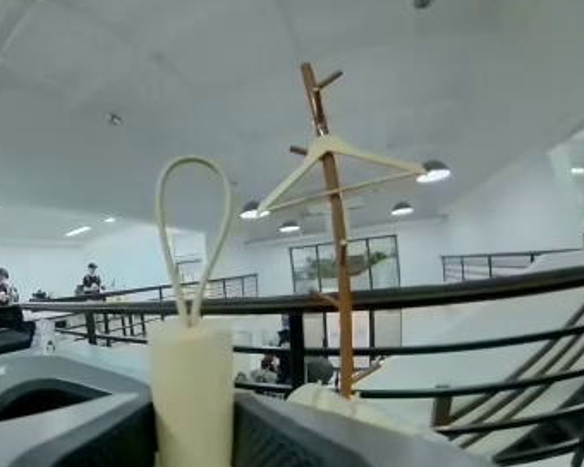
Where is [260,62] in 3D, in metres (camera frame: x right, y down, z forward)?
(-0.256, -2.057, 2.920)

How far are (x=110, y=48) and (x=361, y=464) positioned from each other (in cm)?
329.1

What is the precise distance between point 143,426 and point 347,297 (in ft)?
2.12

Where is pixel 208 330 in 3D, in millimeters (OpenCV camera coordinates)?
(-28, 35, 84)

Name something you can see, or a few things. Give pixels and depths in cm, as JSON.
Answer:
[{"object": "cream handle", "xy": [191, 400], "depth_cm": 7.3}]

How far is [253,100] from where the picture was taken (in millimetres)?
3447

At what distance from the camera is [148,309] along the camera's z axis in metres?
1.16

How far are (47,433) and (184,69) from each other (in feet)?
11.38

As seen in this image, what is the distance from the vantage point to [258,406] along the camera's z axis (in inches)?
3.30

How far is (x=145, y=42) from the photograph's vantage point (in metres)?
2.12

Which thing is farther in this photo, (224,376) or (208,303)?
(208,303)

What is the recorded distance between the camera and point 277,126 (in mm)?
4047

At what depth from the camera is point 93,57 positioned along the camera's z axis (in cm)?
194.0

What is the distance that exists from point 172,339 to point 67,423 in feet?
0.15

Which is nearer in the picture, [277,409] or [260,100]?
[277,409]

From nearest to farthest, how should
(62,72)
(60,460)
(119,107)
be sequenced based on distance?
(60,460) → (62,72) → (119,107)

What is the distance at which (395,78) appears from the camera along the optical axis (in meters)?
3.50

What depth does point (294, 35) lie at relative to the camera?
2696 millimetres
